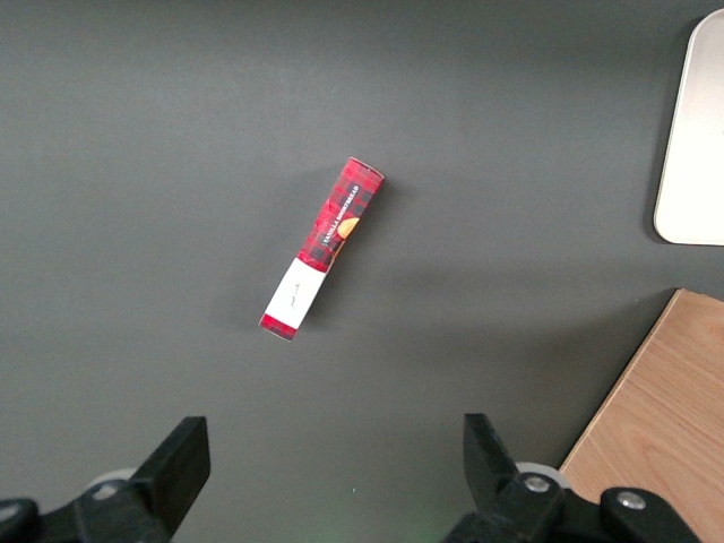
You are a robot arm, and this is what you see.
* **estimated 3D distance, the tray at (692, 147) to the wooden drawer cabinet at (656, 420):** 32.9 centimetres.
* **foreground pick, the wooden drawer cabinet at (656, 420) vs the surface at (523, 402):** The wooden drawer cabinet at (656, 420).
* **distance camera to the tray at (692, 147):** 52.4 centimetres.
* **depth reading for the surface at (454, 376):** 60.2 centimetres.
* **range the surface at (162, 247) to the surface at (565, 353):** 54.9 centimetres.
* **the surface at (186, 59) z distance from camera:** 49.6 centimetres.
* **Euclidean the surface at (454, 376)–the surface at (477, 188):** 25.4 centimetres.
